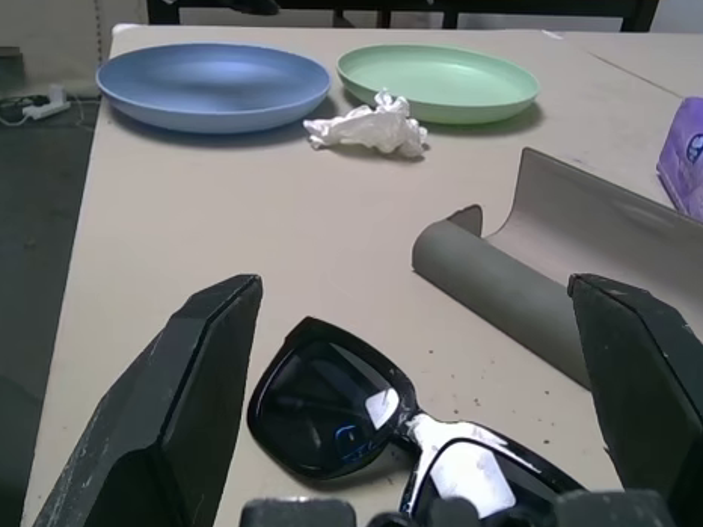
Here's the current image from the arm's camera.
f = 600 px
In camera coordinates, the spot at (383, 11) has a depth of 1.2 m.
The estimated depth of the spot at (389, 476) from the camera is 0.2 m.
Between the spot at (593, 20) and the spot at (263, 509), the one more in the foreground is the spot at (263, 509).
